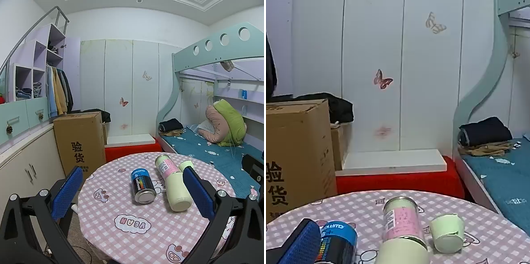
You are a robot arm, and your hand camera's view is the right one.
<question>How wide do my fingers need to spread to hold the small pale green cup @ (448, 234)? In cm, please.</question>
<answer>~5.6 cm</answer>
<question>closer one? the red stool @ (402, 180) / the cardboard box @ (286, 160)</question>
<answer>the cardboard box</answer>
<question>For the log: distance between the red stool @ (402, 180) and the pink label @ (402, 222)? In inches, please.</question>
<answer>~45.1 in</answer>
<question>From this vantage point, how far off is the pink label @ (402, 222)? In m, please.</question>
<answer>~0.439 m</answer>
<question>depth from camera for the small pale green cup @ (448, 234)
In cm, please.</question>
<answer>~43.9 cm</answer>
